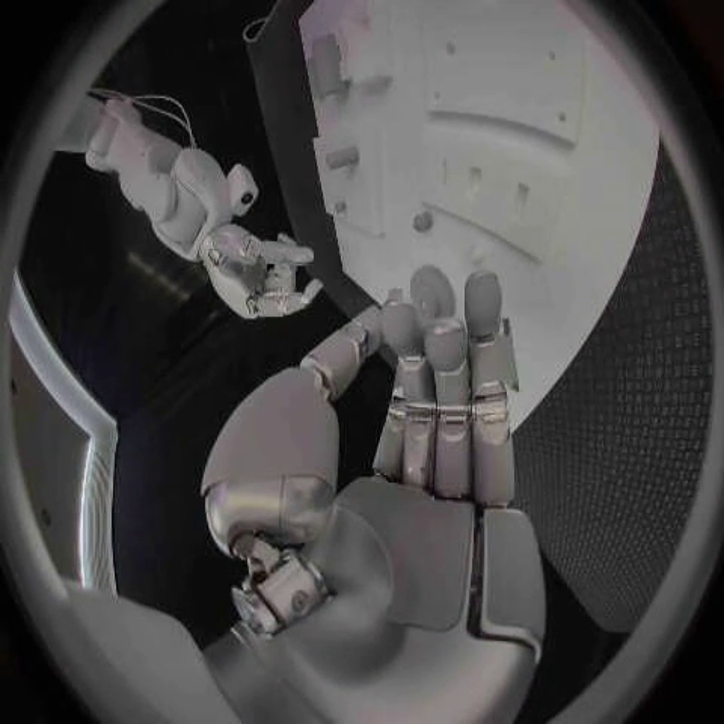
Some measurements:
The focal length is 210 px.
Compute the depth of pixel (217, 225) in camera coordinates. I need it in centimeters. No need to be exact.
22 cm
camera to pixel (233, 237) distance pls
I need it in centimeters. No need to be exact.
21 cm
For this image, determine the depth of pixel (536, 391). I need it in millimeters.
158 mm
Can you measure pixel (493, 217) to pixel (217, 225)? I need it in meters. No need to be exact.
0.32 m
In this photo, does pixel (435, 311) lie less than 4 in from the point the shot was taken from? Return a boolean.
false
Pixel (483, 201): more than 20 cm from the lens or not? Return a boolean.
false
